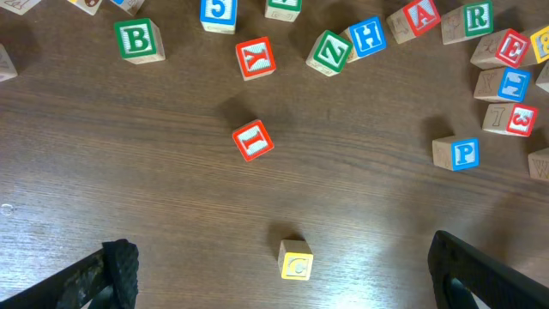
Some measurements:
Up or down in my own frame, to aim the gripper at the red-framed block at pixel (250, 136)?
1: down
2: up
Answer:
1
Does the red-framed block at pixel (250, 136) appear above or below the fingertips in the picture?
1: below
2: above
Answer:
2
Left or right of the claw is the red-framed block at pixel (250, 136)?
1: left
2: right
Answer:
1
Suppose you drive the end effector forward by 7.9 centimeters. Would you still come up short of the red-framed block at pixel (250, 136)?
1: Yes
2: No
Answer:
1
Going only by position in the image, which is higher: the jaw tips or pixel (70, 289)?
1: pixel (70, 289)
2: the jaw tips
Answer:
2
